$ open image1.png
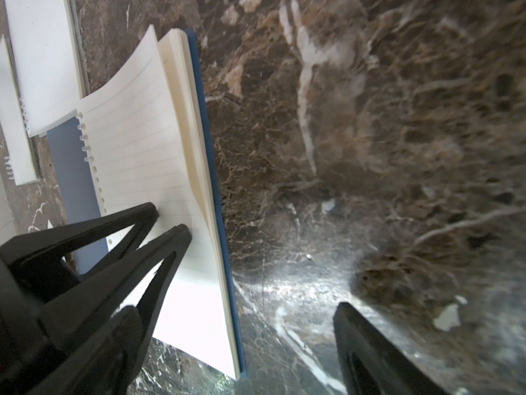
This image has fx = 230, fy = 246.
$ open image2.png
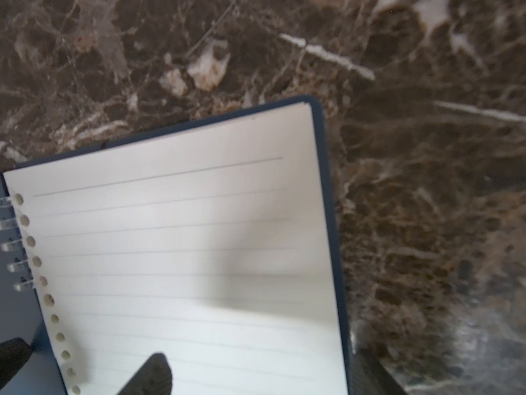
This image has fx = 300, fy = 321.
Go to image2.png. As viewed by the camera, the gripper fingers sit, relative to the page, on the right.
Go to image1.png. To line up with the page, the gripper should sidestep left.
